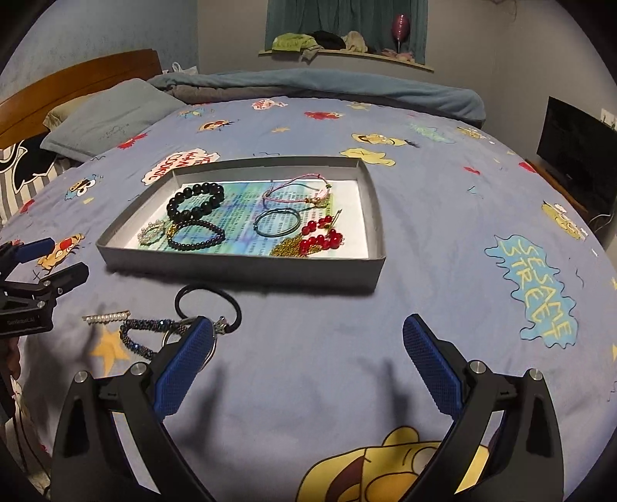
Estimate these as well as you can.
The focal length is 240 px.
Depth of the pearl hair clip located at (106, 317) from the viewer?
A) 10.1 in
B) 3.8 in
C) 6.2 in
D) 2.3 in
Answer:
C
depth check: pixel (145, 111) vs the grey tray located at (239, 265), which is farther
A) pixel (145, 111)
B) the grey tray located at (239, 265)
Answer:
A
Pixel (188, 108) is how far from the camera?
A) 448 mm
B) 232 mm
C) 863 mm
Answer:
C
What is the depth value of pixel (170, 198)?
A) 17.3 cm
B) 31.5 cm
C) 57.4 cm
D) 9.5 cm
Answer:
B
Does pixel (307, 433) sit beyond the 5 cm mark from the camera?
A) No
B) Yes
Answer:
B
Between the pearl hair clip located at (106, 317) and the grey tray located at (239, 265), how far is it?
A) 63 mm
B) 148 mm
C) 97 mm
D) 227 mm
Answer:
B
